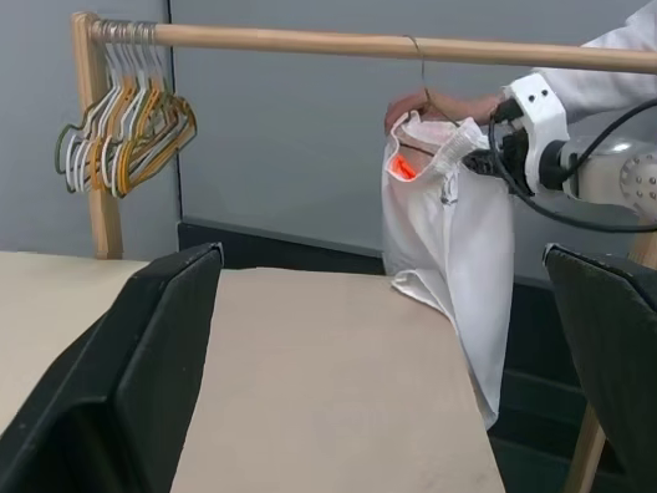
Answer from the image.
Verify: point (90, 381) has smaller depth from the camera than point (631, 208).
Yes.
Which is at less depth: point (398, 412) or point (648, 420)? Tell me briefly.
Of point (398, 412) and point (648, 420), the camera is closer to point (648, 420).
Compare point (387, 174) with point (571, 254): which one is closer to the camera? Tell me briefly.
Between point (387, 174) and point (571, 254), the one that comes first in depth is point (571, 254).
